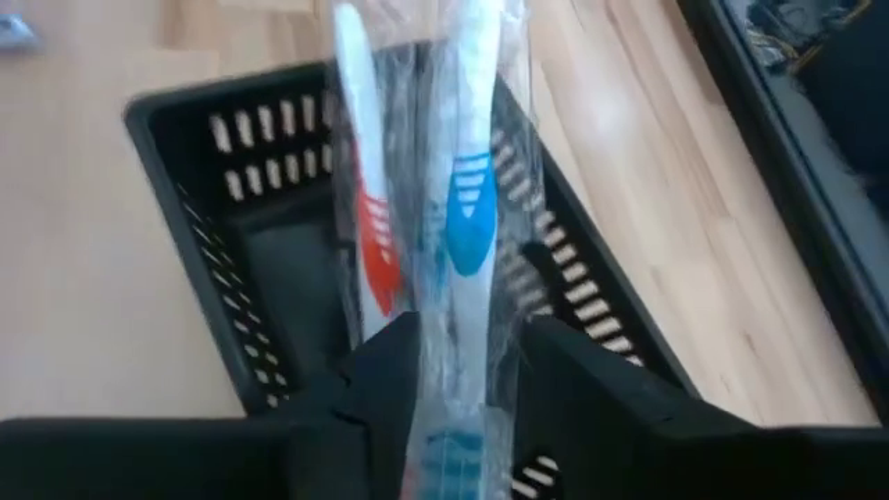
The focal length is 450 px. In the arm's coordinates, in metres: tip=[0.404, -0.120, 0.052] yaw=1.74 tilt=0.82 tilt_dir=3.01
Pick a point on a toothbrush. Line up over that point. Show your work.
Toothbrush: at (378, 257)
Going straight down, the gripper lands at: (483, 328)
Offset right in the image ≈ -0.024 m
Offset up in the image ≈ 0.020 m
Image right, in the arm's axes = (cos(yaw), sin(yaw)) = (cos(1.74), sin(1.74)) = (-0.168, 0.986)
Image up, in the arm's axes = (-sin(yaw), cos(yaw)) = (-0.986, -0.168)
Move = offset right × image right + offset up × image up = -0.024 × (-0.168, 0.986) + 0.020 × (-0.986, -0.168) = (-0.016, -0.027) m
New position = tip + move = (0.404, -0.120) + (-0.016, -0.027) = (0.388, -0.147) m
Distance to move = √((-0.016)² + (-0.027)²) = 0.031 m
Lined up to begin with (within 0.02 m)? 0.031 ≥ 0.02, so no
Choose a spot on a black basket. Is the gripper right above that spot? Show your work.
Black basket: at (229, 136)
Going straight down, the gripper lands at: (483, 328)
Offset right in the image ≈ -0.069 m
Offset up in the image ≈ 0.057 m
Image right, in the arm's axes = (cos(yaw), sin(yaw)) = (cos(1.74), sin(1.74)) = (-0.168, 0.986)
Image up, in the arm's axes = (-sin(yaw), cos(yaw)) = (-0.986, -0.168)
Move = offset right × image right + offset up × image up = -0.069 × (-0.168, 0.986) + 0.057 × (-0.986, -0.168) = (-0.045, -0.078) m
New position = tip + move = (0.404, -0.120) + (-0.045, -0.078) = (0.359, -0.198) m
Distance to move = √((-0.045)² + (-0.078)²) = 0.090 m
Lined up (within 0.02 m)? 0.090 ≥ 0.02, so no
